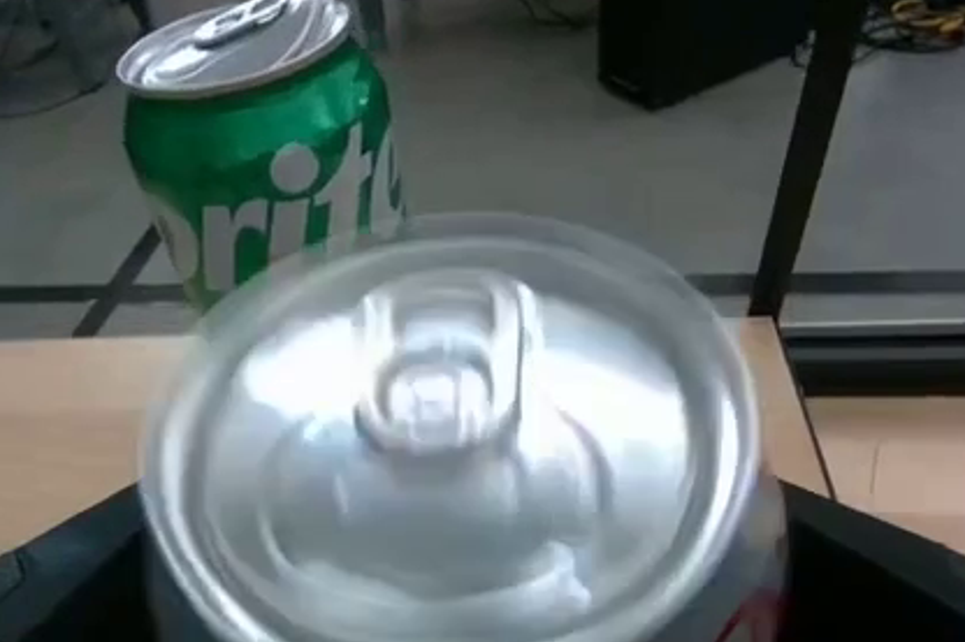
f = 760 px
| sideways alignment to the green can at [272, 144] | 39 millimeters left |
